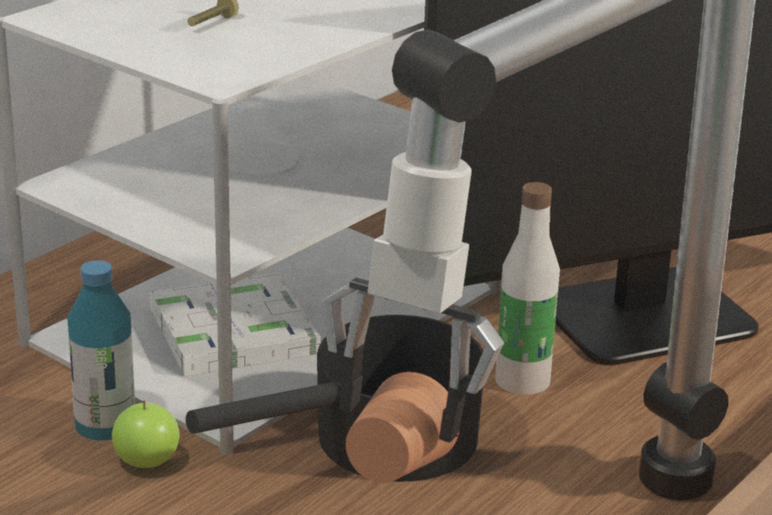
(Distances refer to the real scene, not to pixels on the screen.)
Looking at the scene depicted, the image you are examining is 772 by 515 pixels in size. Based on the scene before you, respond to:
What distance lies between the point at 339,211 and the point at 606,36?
33.5 cm

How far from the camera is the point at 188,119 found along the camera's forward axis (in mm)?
1950

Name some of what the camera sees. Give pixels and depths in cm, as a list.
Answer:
- bolt (215,11): 168.5 cm

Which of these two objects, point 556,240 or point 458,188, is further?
point 556,240

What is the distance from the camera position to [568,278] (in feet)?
6.684

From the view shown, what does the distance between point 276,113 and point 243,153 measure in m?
0.128

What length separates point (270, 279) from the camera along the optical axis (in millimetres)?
1951

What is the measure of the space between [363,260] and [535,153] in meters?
0.343

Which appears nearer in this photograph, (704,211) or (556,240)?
(704,211)

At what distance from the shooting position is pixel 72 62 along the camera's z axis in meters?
2.076

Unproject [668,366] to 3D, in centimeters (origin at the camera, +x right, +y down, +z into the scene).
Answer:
(27.0, 10.4, 159.8)

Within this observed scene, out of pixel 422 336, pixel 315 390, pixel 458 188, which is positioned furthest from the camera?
pixel 422 336

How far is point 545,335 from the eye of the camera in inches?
69.79

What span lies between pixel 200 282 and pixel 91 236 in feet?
0.651

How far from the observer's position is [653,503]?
1.630m

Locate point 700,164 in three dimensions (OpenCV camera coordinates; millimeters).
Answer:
(279, -82, 1484)

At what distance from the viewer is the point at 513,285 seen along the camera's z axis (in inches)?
68.76

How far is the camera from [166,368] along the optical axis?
1.815 m
